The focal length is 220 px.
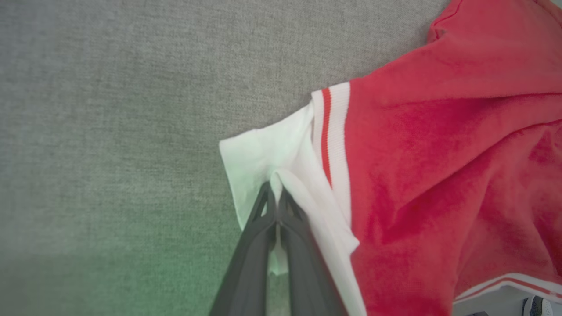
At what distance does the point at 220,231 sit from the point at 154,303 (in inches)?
1.67

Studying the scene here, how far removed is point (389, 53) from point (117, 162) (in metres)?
0.146

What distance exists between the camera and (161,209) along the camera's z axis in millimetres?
91

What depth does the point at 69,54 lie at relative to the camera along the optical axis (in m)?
0.082

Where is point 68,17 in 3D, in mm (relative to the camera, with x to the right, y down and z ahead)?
(-89, -56, 83)

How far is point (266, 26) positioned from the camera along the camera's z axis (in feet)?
0.343

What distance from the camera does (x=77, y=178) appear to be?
0.082 meters

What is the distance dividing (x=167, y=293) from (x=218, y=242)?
32 mm

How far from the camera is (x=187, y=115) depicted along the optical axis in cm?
9.4

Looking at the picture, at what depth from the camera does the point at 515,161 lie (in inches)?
5.02

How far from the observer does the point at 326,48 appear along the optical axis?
0.112 meters

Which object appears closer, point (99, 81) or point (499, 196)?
point (99, 81)

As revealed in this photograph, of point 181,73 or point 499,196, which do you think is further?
point 499,196

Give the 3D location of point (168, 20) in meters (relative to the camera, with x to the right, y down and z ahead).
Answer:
(-0.050, -0.058, 0.093)

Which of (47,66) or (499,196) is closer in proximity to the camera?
(47,66)

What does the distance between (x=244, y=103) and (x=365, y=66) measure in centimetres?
7.0

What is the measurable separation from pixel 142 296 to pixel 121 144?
67mm

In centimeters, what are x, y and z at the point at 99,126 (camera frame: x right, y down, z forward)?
(-7.3, -1.0, 8.4)

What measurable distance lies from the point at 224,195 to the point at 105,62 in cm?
7.5

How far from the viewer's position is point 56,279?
8.1 cm

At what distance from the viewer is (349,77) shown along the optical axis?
0.371 feet
